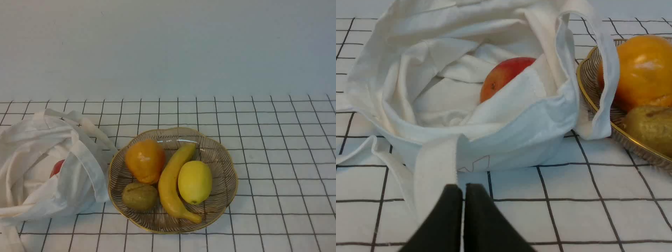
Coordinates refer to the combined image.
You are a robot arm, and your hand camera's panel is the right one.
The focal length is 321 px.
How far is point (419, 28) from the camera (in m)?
0.32
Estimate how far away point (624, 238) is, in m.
0.25
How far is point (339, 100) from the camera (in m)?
0.26
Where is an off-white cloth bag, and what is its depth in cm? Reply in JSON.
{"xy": [456, 92], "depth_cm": 36.6}
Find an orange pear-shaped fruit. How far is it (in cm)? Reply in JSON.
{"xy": [643, 72], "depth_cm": 32.5}
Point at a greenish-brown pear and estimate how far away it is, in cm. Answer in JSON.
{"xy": [656, 129], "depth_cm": 28.9}
